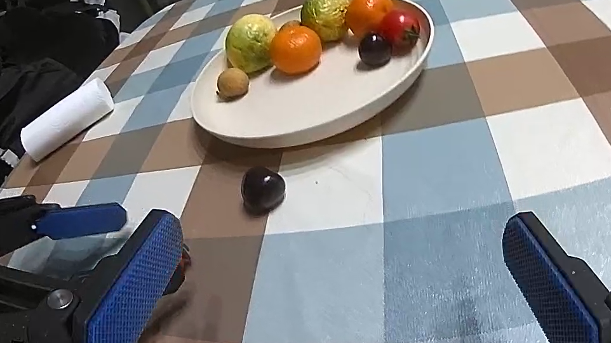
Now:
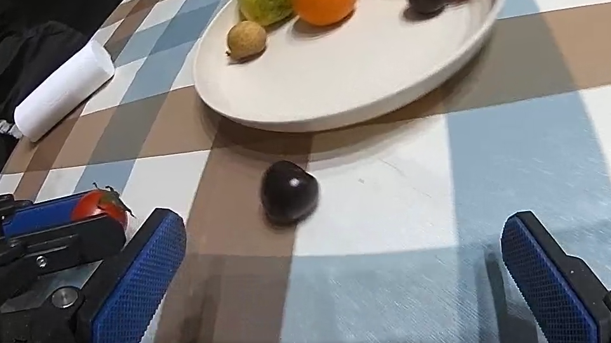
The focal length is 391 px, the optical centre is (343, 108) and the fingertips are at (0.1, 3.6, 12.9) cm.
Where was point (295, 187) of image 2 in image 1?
[267, 182]
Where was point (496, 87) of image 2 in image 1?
[423, 117]
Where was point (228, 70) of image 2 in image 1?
[217, 105]
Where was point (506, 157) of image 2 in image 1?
[425, 164]
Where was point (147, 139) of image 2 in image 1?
[147, 158]
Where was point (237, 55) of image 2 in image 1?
[225, 95]
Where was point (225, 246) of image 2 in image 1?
[211, 233]
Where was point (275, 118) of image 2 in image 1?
[255, 135]
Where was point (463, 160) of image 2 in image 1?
[393, 167]
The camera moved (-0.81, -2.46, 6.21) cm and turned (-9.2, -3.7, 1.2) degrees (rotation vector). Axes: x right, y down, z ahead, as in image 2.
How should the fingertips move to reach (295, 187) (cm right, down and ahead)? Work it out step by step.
Same point in image 1: (267, 182)
Lens distortion: small
Corrected for the turn = (267, 182) rotated by (9.2, 3.7, -1.2) degrees = (295, 119)
Shift in y = 119 - 187 = -68 px
Pixels from centre = 119 - 108 = 11 px
Depth = (focal length · move down - pixels from centre · move ahead) / shift = (391 · (-2.46) - 11 · 6.21) / (-68) = (-961.86 - 68.31) / (-68) = -1030.17 / (-68) = 15.1 cm
Right of the camera = (x - centre x) · depth / focal length = (295 - 343) · 15.1 / 391 = -1.9 cm
Down from the camera = (y - centre y) · depth / focal length = (187 - 108) · 15.1 / 391 = 3.1 cm
Offset = (right, down, depth) - fingertips = (-1.9, 3.1, 15.1) - (0.1, 3.6, 12.9) = (-2.0, -0.5, 2.2) cm
Is that point where the fingertips would close? no
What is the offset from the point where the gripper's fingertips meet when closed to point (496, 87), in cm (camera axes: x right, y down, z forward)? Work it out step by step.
Same point in image 1: (423, 117)
Lens distortion: too large to triangulate
Depth by eye ≈ 17.7 cm
Right of the camera ≈ 7.3 cm
Down from the camera ≈ -1.0 cm
Offset = (right, down, depth) - fingertips = (7.3, -1.0, 17.7) - (0.1, 3.6, 12.9) = (7.2, -4.6, 4.8) cm
Is that point where the fingertips would close? no
